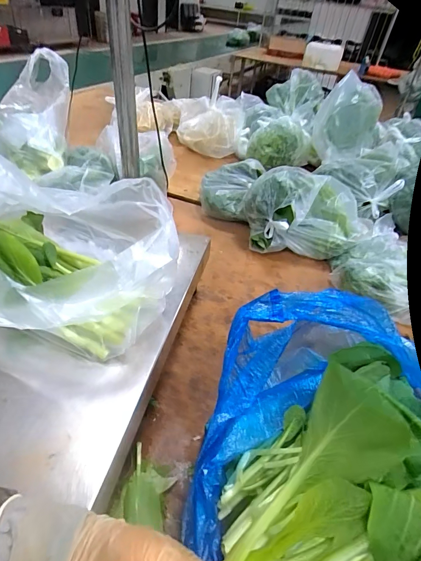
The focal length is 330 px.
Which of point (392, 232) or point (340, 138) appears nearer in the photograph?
point (392, 232)

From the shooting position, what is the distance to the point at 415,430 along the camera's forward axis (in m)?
0.24

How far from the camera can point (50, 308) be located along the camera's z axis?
0.37 meters

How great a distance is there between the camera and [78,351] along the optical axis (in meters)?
0.45

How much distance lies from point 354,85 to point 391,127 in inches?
10.21

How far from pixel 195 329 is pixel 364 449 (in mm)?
523

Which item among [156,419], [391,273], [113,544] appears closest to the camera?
[113,544]

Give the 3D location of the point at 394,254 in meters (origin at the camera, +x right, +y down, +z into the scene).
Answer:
(0.448, -0.063, 0.812)

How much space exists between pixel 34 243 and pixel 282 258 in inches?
23.81

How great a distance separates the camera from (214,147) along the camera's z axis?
4.784 ft

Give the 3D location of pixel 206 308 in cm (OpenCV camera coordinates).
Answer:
(-0.9, 6.2, 74.4)

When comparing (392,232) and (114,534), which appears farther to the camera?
(392,232)

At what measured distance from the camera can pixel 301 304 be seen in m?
0.38

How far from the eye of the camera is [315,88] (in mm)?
1371

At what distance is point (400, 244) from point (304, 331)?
0.58m

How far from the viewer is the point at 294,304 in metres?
0.38

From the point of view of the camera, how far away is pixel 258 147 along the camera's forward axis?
49.78 inches

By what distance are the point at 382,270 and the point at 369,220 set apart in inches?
11.60

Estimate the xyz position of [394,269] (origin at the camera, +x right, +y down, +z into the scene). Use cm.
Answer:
(40.8, -2.4, 74.0)

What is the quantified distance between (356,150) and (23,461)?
1.29 m

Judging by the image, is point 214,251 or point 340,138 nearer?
point 214,251

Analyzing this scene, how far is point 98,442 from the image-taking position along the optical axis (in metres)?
0.36

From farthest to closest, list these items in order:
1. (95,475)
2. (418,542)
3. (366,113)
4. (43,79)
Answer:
(43,79) > (366,113) > (95,475) > (418,542)
